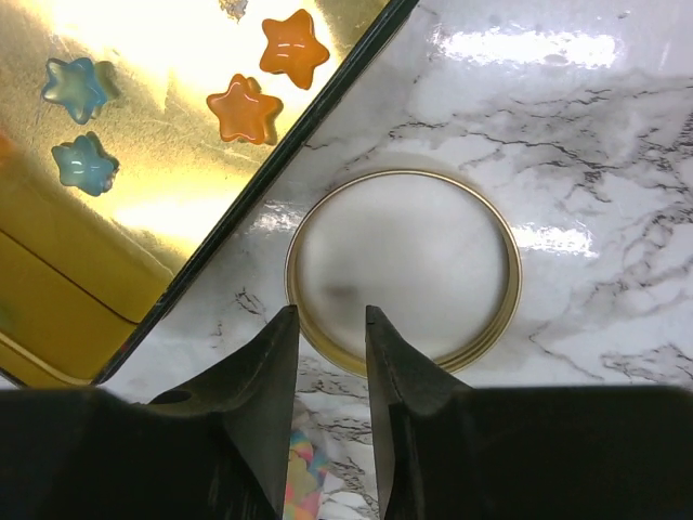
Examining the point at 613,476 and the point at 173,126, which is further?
the point at 173,126

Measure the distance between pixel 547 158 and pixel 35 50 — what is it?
0.18 metres

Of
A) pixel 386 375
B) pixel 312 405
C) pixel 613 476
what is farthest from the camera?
pixel 312 405

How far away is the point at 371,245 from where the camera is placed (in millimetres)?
162

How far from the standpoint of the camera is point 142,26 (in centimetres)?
13.6

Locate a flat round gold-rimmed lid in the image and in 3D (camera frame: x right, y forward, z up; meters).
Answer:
(403,264), at (0.021, 0.163, -0.001)

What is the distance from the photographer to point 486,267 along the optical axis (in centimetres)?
16.1

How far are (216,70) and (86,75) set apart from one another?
4.5 centimetres

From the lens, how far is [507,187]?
0.495 ft

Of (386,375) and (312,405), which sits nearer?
(386,375)

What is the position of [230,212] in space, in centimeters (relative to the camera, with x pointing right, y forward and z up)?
(-3.0, 10.6, 1.2)

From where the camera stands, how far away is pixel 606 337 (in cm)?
17.0

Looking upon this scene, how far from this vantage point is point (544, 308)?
0.542 ft

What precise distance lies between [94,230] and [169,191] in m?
0.04

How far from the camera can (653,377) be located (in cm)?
17.5

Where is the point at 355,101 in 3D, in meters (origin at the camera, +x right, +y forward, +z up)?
(0.002, 0.145, 0.055)

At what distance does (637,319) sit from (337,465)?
147mm

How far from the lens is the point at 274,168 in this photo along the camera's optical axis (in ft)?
0.34
